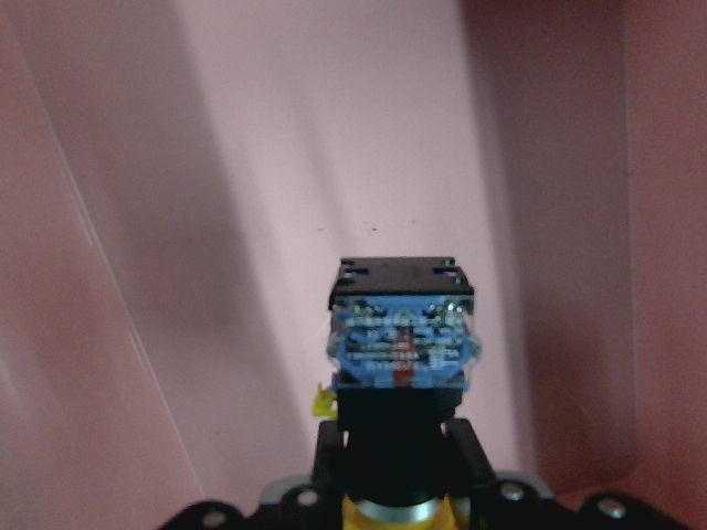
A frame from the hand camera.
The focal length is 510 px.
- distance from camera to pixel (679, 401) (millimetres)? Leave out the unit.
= 223
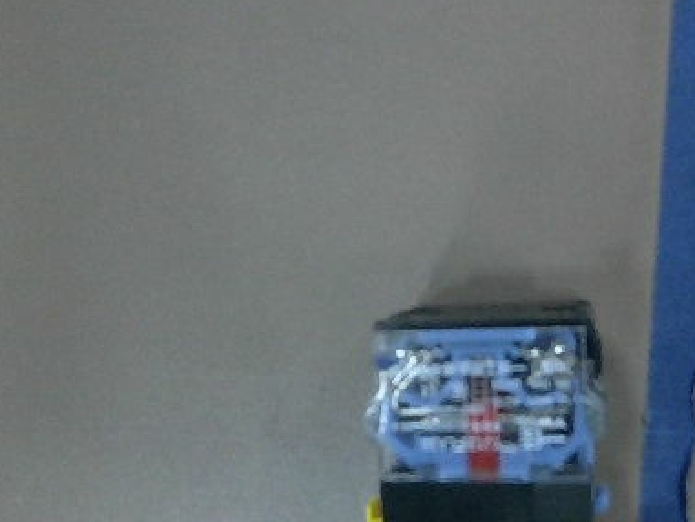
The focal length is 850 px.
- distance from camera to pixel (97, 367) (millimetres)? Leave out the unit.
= 180
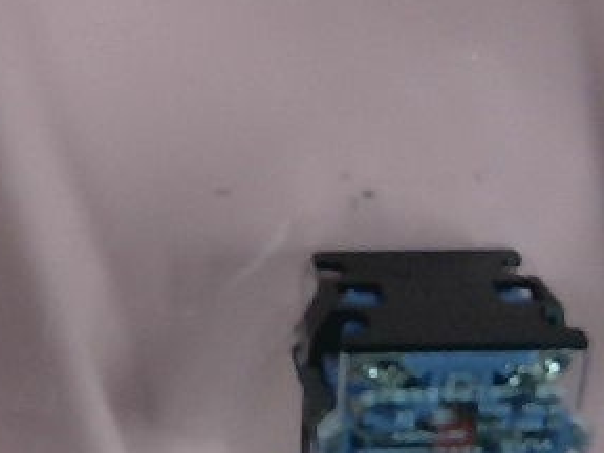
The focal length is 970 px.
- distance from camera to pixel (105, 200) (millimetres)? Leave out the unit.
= 145
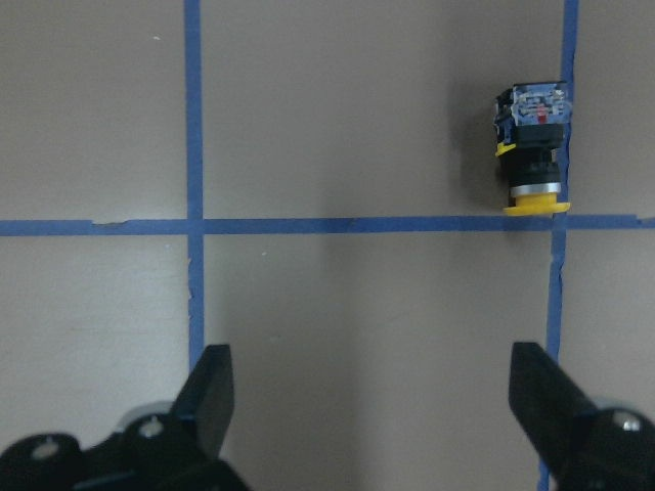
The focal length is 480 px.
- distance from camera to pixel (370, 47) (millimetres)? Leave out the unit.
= 301
